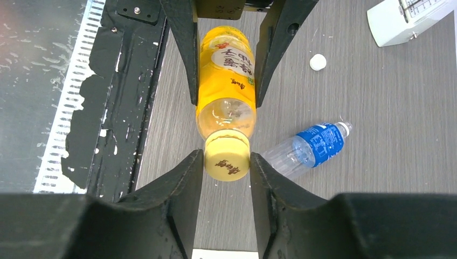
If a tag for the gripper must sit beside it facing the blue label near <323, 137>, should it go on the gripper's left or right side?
Right.
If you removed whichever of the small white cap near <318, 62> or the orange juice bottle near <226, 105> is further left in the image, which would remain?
The small white cap.
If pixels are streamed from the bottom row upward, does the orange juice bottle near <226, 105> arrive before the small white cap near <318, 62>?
Yes.
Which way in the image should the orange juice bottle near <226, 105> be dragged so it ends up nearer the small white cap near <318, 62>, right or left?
Right.
